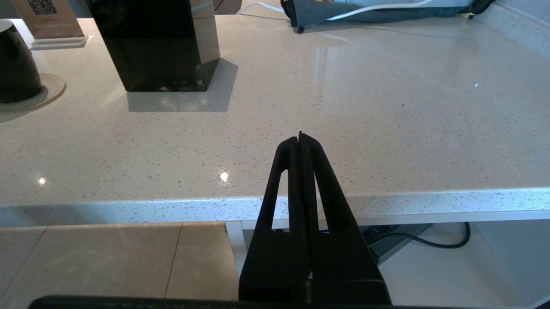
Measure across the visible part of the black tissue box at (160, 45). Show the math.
Actual size ≈ 16.1 cm
Edges: (105, 45), (218, 45)
Size in the image = 218 - 105 = 113 px
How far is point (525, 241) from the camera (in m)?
0.83
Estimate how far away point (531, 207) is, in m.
0.28
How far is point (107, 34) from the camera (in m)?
0.35
